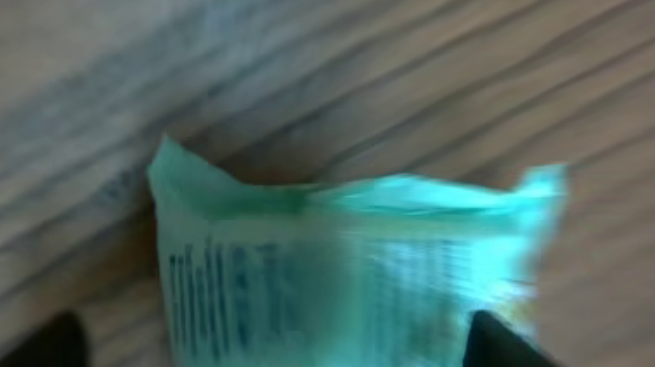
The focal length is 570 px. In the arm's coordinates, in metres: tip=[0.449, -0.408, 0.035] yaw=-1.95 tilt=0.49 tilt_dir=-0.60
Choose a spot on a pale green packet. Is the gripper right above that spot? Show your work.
Pale green packet: at (330, 279)
Where the gripper would land: (253, 326)
Offset right in the picture ≈ 0.014 m
Offset up in the picture ≈ 0.009 m
Picture right, in the arm's axes = (cos(yaw), sin(yaw)) = (cos(-1.95), sin(-1.95)) = (-0.370, -0.929)
Picture up, in the arm's axes = (-sin(yaw), cos(yaw)) = (0.929, -0.370)
Move = offset right · picture right + offset up · picture up = 0.014 · (-0.370, -0.929) + 0.009 · (0.929, -0.370) = (0.003, -0.016) m
Goal = tip + move = (0.449, -0.408) + (0.003, -0.016) = (0.452, -0.424) m
Length of the move = √(0.003² + (-0.016)²) = 0.016 m
Lined up (within 0.02 m)? 0.016 < 0.02, so yes
